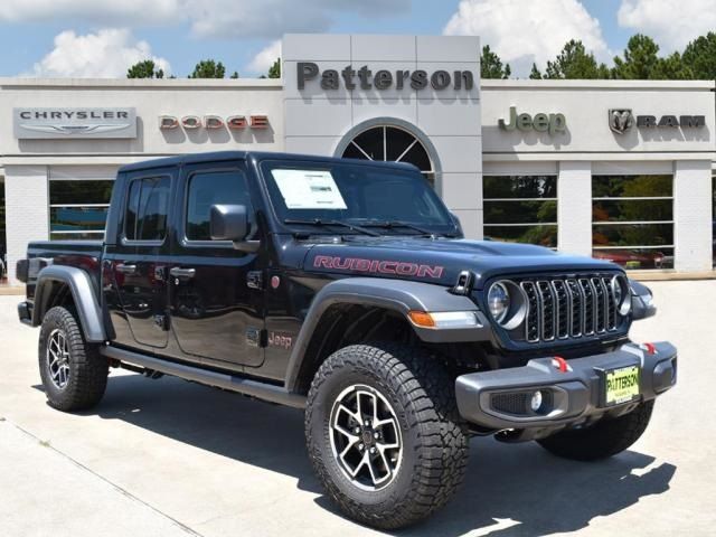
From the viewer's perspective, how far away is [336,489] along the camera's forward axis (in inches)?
167

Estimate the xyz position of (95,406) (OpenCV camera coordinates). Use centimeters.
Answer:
(-212, 112, 694)

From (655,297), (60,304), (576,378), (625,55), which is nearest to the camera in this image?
(576,378)

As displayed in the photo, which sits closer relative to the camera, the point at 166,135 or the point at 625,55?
the point at 166,135

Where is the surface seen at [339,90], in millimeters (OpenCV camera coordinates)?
(-495, -4783, 23016)

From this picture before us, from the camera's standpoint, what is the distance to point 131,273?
599 centimetres

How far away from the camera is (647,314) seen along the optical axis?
191 inches

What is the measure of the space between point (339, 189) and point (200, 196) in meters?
0.91

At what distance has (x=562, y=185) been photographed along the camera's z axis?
81.7ft

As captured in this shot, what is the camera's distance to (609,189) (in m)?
25.5

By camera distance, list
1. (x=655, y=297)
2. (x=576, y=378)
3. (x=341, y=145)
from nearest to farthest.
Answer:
1. (x=576, y=378)
2. (x=655, y=297)
3. (x=341, y=145)

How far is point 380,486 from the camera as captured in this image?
13.4ft

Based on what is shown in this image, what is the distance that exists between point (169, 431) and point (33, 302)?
1.99 meters

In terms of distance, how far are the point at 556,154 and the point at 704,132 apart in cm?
466

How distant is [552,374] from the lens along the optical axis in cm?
390

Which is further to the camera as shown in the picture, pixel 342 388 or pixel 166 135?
pixel 166 135

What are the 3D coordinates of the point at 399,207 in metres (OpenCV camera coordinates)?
(0.27, -0.40, 5.57)

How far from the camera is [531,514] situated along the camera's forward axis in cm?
440

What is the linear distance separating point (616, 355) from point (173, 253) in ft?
9.36

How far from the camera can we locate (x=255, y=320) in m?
4.90

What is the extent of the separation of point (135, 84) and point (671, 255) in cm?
1631

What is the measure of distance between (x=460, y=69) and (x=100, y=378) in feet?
61.0

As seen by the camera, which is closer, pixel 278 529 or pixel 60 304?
pixel 278 529
